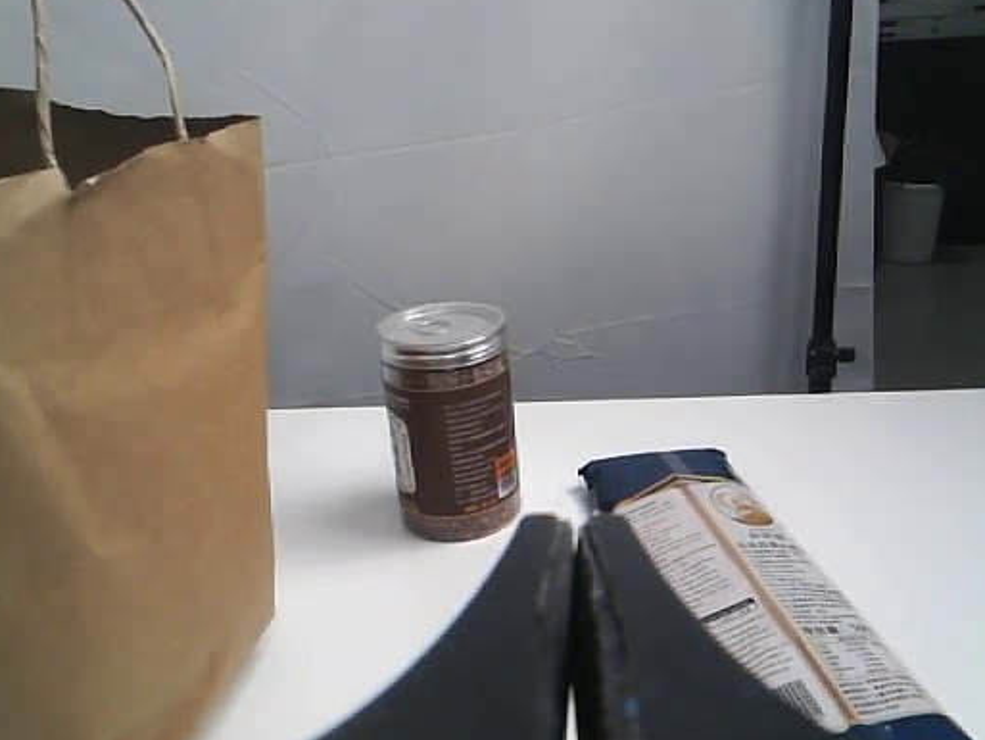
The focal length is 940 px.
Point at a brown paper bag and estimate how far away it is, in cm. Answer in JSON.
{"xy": [112, 531], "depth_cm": 32.9}
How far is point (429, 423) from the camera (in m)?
0.516
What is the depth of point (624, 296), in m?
0.954
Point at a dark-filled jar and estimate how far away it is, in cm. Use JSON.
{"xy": [444, 352], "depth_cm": 50.5}
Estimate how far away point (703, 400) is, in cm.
70.2
